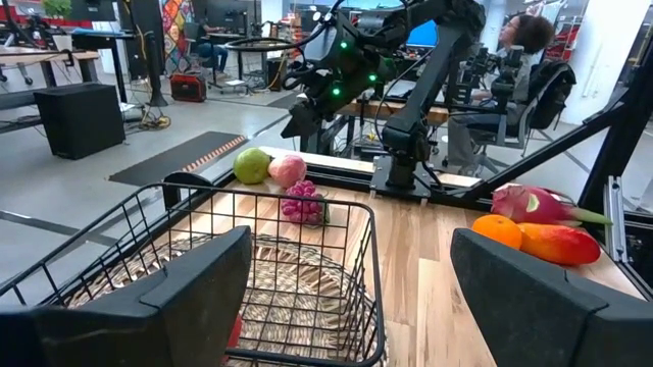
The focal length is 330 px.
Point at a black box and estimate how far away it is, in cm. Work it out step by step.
Location: (78, 107)
Edge pixels: (73, 85), (90, 154)
Apparent size = sqrt((90 - 73)^2 + (154 - 85)^2) = 71 px
Real size: about 58.9 cm
Depth = focal length * real size / apparent size = 330 * 58.9 / 71 = 273.8 cm
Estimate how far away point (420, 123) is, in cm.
62.0
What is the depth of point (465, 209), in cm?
67.7
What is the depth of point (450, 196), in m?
0.68
